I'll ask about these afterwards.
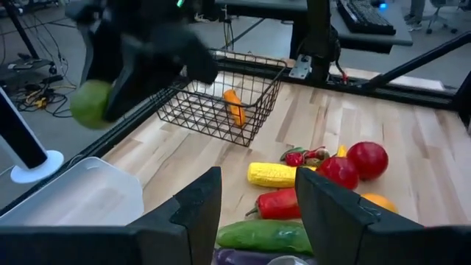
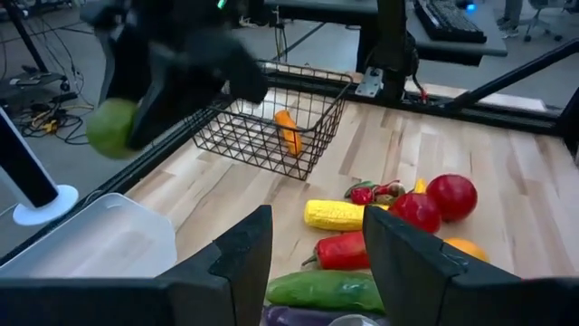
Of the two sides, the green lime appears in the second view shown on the left.
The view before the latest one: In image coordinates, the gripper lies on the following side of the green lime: right.
